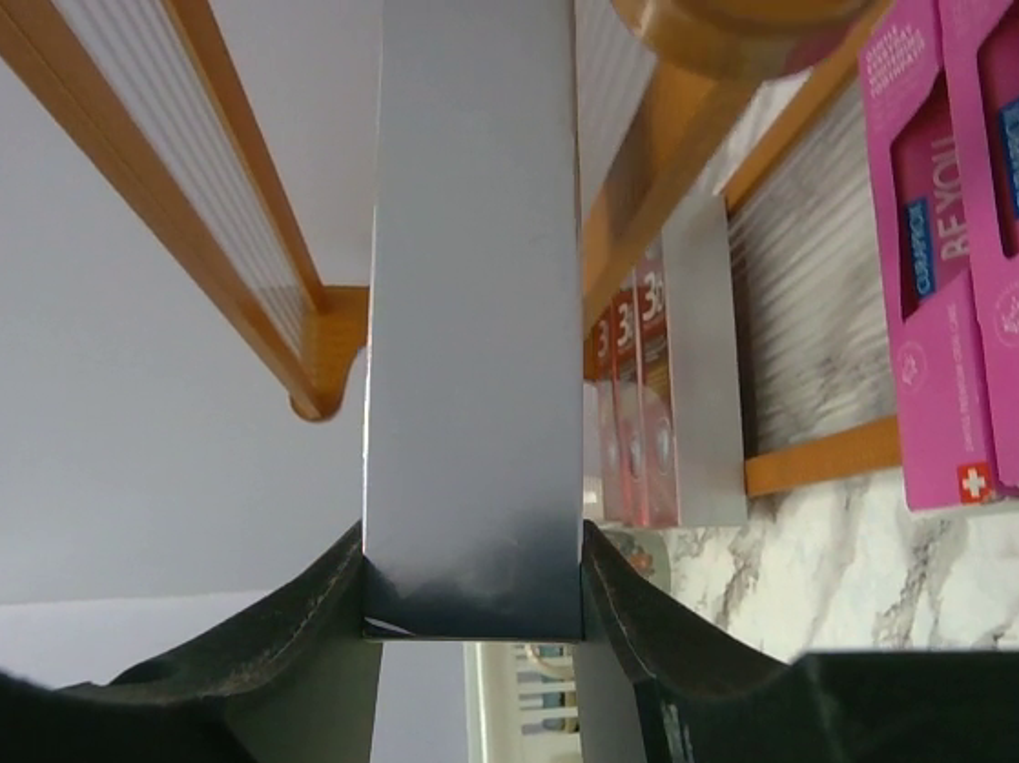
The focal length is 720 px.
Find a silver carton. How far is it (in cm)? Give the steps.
Pixel: (467, 310)
Opposite edges: (370, 320), (580, 320)
Size in the image = 580 - 370 = 210 px
True size ≈ 3.6 cm
Distance = focal length × true size / size in the image = 720 × 3.6 / 210 = 12.3 cm
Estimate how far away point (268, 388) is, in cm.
69.9
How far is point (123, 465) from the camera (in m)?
0.77
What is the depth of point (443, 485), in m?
0.12
